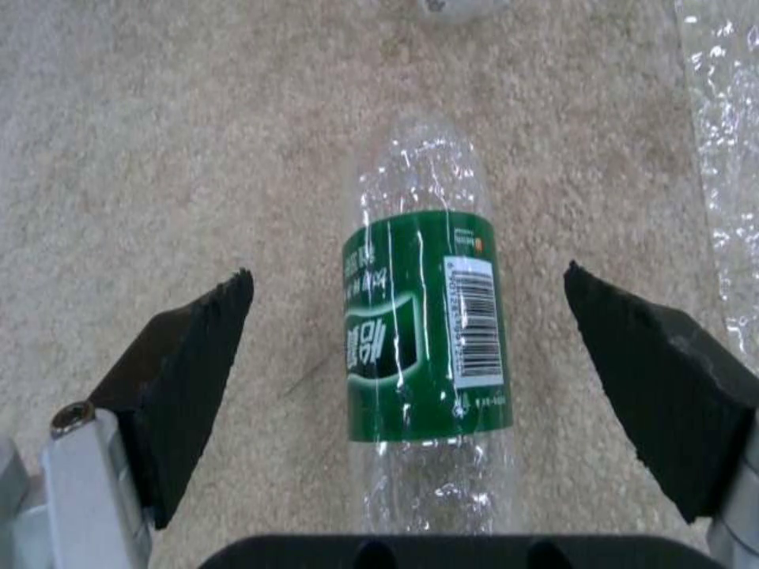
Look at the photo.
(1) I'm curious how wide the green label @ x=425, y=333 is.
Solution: approx. 5.3 centimeters
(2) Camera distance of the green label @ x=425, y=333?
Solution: approx. 11.9 centimeters
